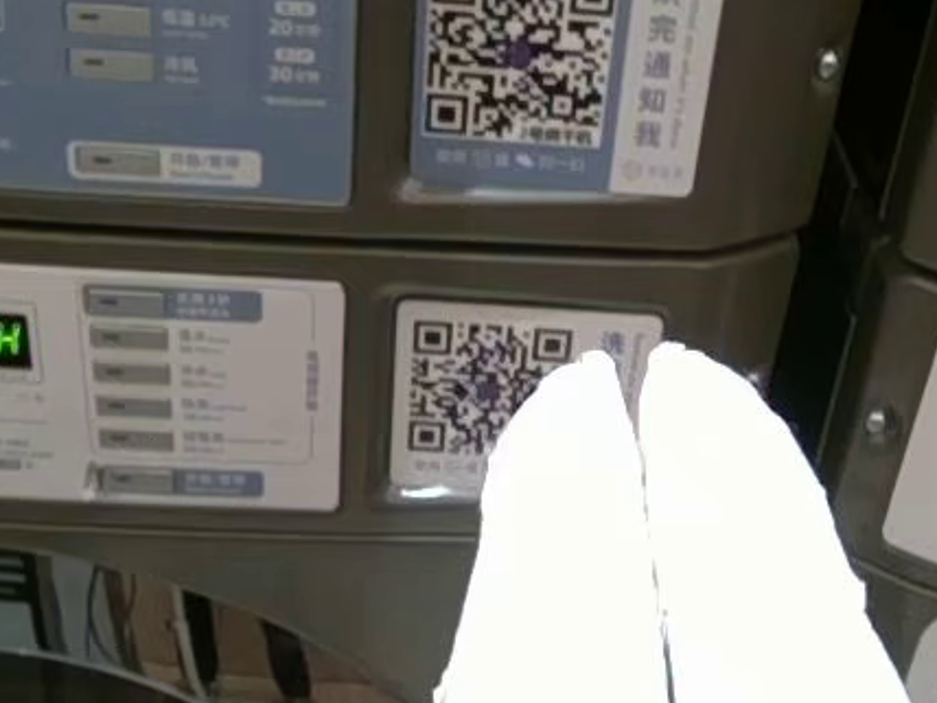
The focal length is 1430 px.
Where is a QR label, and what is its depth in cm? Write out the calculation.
Position in the image: (515, 16)
Edge pixels: (428, 44), (613, 59)
Size in pixels = √((613 − 428)² + (59 − 44)²) = 186 px
Physical size ≈ 6.2 cm
Distance from the camera = focal length × physical size ÷ size in pixels = 1430 × 6.2 ÷ 186 = 47.7 cm
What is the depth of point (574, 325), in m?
0.543
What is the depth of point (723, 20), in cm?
47.7
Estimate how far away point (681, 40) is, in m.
0.479
